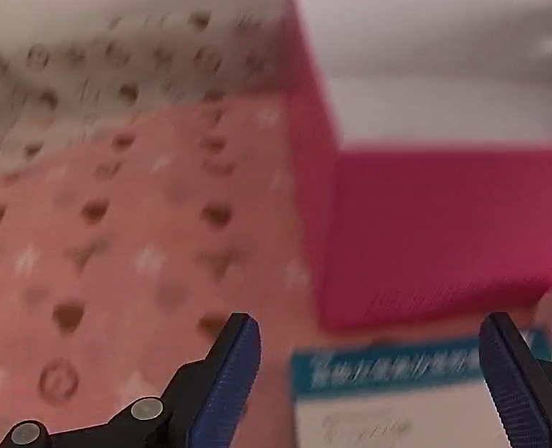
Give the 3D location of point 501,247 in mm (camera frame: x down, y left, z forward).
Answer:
(10, -90, 162)

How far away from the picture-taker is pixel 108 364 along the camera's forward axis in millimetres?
190

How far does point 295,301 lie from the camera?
0.704 feet

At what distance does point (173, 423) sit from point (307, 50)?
145 mm

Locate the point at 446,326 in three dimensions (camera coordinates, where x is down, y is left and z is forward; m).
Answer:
(0.051, -0.081, 0.200)

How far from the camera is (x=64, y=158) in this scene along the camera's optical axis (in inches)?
11.94

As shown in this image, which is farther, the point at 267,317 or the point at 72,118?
the point at 72,118

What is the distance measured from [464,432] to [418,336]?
0.195 ft

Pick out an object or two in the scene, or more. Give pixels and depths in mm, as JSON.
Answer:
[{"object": "blue-and-white carton", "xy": [389, 420], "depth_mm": 151}, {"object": "pink patterned cloth", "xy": [29, 276], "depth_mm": 225}]

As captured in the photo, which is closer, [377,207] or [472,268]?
[377,207]

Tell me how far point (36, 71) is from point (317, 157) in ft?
1.044

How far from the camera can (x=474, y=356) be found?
0.168 meters

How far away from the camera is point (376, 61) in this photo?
351 mm

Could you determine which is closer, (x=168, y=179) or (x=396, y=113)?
(x=168, y=179)

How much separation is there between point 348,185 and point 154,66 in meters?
0.281

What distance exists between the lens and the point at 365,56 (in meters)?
0.347

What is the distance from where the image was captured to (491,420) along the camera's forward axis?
147 mm

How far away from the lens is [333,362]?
17.1cm
